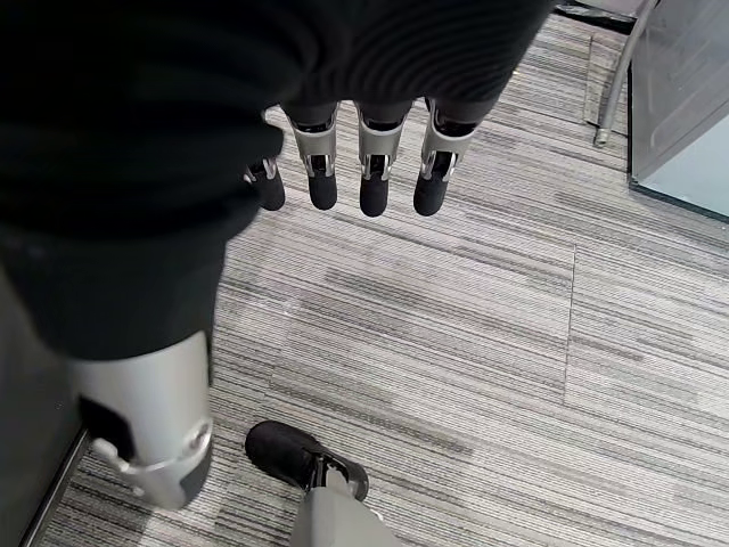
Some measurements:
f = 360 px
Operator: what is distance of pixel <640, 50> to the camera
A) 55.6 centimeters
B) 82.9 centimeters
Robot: B
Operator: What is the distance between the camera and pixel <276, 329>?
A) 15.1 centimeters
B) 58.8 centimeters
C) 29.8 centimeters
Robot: B
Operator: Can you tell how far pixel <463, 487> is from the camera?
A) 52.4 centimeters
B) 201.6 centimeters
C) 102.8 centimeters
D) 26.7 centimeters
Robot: A
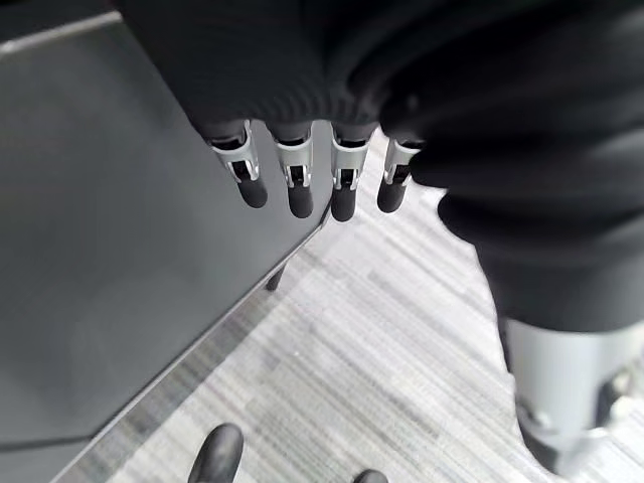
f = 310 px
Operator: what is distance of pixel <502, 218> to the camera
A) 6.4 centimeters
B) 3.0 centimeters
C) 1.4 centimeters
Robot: A
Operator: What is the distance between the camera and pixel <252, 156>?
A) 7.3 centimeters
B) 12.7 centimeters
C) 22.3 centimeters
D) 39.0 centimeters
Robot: B
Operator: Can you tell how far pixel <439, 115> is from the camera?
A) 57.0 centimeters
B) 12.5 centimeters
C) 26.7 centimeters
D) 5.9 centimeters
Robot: D
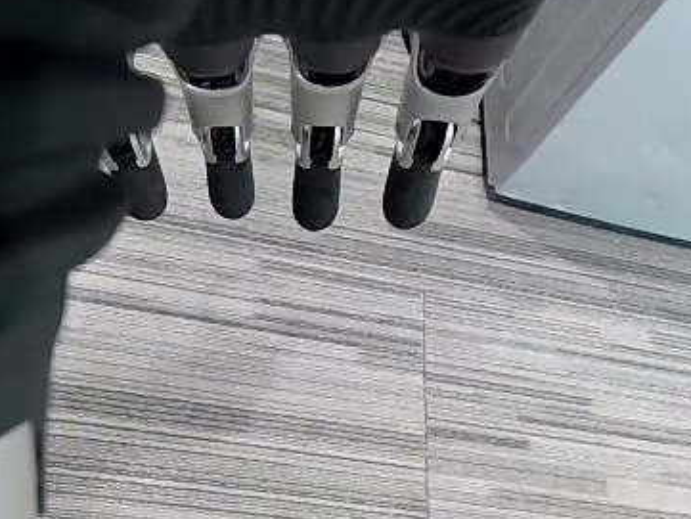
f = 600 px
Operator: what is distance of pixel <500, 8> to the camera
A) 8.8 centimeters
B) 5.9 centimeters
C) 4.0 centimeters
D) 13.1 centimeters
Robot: A
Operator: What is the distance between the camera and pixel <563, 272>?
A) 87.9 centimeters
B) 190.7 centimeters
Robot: A
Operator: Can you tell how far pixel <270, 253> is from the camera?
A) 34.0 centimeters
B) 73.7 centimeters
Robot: B
